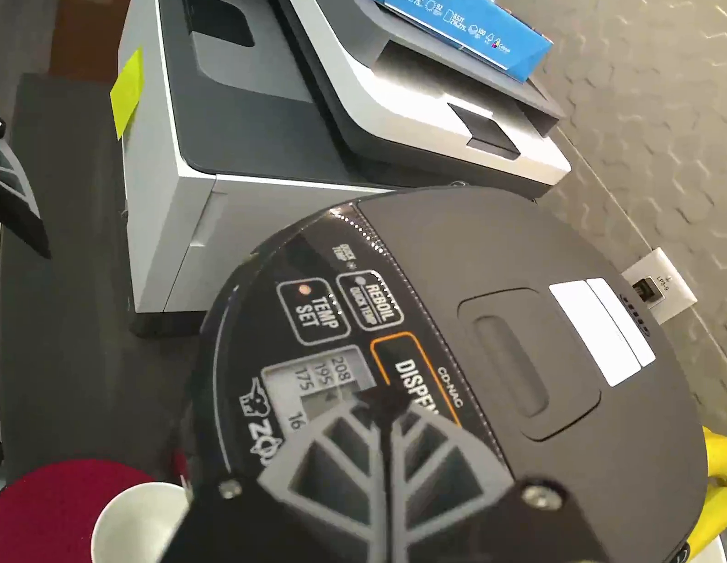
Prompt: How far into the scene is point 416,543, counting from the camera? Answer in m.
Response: It's about 0.062 m away.

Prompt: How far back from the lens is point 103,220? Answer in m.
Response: It's 0.486 m away.

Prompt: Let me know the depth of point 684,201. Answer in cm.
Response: Approximately 45.5 cm.

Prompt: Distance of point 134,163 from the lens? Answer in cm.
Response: Close to 41.9 cm.

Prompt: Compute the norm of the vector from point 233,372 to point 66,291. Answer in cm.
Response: I get 40.0 cm.

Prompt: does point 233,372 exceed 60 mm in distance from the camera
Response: Yes.

